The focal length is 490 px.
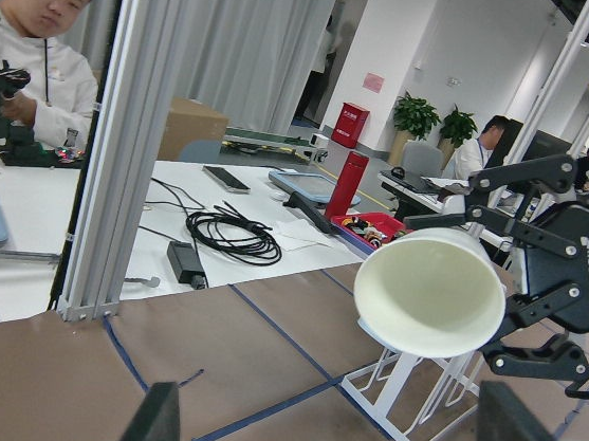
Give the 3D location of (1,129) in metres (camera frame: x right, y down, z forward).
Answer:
(-0.626, -0.194, 1.044)

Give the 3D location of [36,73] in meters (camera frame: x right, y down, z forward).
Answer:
(-0.720, -0.411, 1.364)

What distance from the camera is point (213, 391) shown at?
1.904 feet

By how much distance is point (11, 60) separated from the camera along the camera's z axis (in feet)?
4.332

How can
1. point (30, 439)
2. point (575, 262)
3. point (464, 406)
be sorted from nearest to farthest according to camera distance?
point (575, 262) → point (30, 439) → point (464, 406)

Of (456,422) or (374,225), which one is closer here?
(456,422)

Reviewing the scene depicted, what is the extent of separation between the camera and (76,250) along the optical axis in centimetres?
55.8

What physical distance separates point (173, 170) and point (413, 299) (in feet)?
3.744

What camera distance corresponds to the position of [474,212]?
0.352 m

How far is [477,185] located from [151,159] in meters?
0.355

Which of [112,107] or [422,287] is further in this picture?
[112,107]

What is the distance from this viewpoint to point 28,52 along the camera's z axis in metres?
1.356

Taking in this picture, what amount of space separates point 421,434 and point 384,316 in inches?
14.58

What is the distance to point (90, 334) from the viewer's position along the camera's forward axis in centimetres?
58.8

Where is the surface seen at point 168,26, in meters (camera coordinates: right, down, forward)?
(-0.125, -0.192, 0.483)

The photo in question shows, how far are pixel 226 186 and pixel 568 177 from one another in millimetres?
1148

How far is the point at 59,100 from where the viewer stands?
1417 millimetres

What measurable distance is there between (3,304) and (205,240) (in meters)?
0.442

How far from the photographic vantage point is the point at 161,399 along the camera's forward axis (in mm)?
132

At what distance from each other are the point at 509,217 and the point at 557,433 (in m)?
0.604

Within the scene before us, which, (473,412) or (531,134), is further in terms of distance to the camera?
(531,134)

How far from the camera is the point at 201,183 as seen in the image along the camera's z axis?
4.556ft

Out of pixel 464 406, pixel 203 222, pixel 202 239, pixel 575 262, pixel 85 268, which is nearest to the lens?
pixel 575 262
